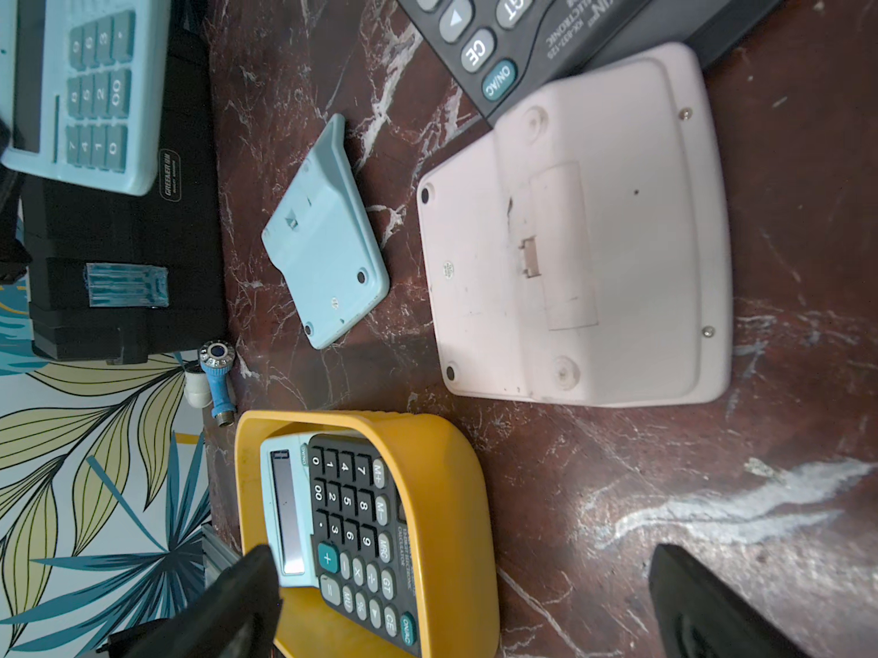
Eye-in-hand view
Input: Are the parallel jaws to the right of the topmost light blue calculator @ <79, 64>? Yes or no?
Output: Yes.
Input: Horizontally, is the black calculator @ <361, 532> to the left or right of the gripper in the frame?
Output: Left.
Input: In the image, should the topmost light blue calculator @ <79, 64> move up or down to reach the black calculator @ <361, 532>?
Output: Down.
